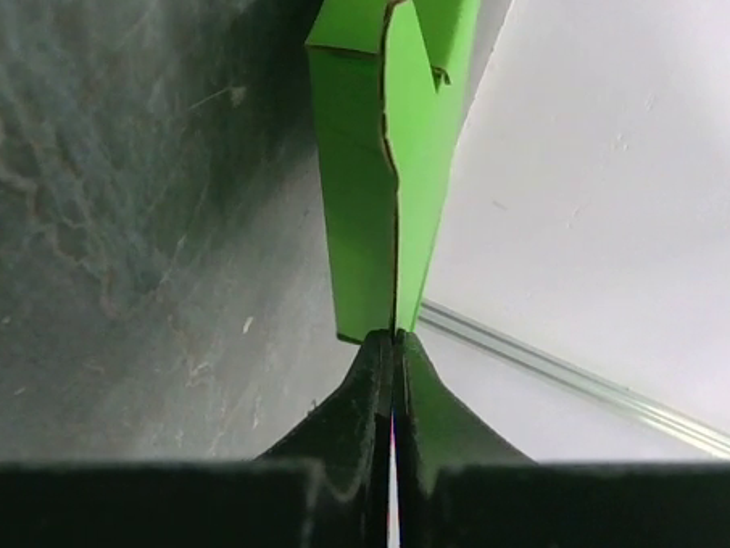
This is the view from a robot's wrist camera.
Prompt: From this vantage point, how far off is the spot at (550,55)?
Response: About 67.6 centimeters.

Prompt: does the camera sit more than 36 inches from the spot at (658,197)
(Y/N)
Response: N.

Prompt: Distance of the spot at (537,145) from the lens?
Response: About 74.5 centimeters.

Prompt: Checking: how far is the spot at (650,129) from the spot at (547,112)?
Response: About 11.6 centimeters.

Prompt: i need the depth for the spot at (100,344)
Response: About 11.9 centimeters.

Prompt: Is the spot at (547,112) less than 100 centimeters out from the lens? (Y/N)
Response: Y.

